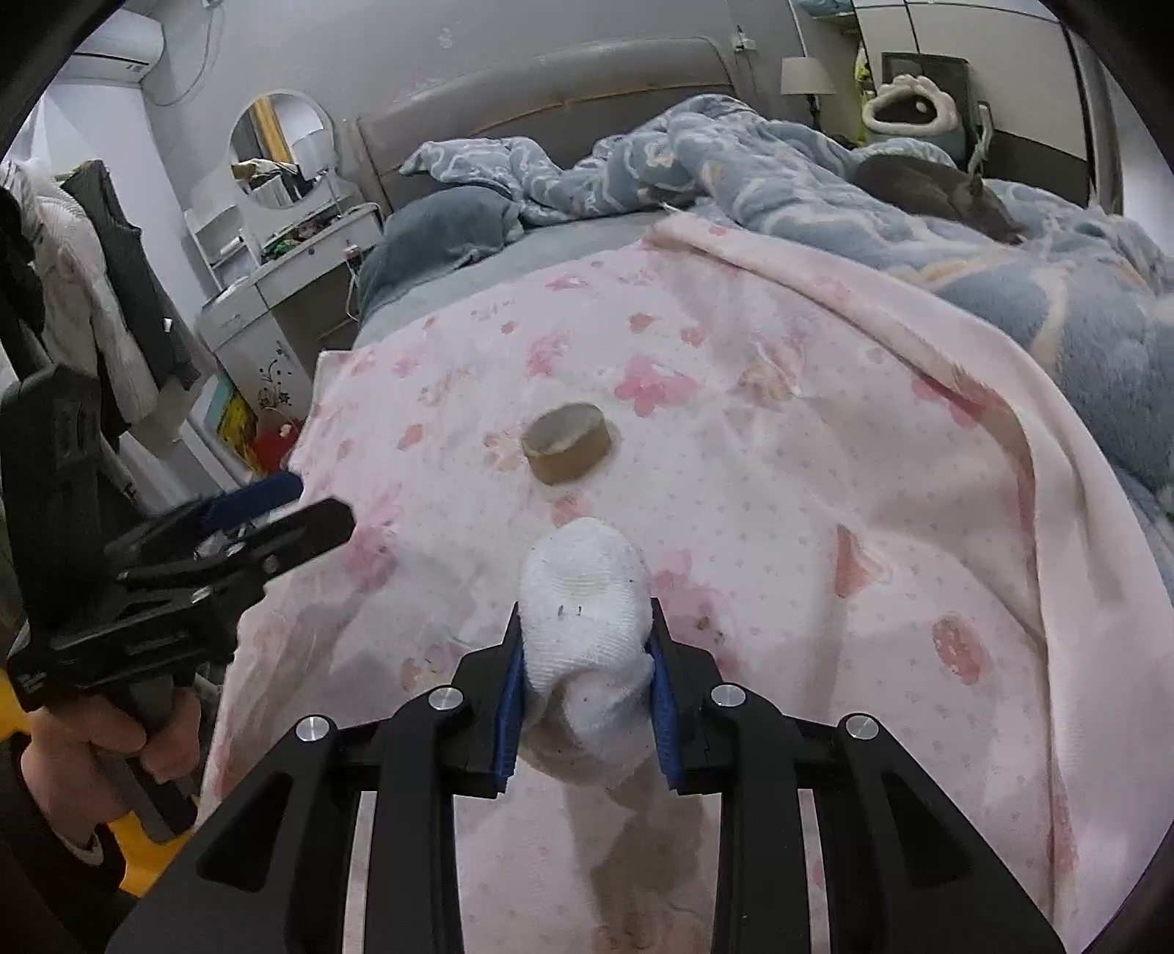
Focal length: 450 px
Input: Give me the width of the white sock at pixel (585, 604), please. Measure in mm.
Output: approximately 26 millimetres
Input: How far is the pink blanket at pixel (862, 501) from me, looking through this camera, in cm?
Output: approximately 17.1 centimetres
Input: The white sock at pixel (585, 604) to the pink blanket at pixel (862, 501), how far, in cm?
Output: approximately 14.2 centimetres
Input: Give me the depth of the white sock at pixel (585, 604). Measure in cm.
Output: approximately 9.9 centimetres
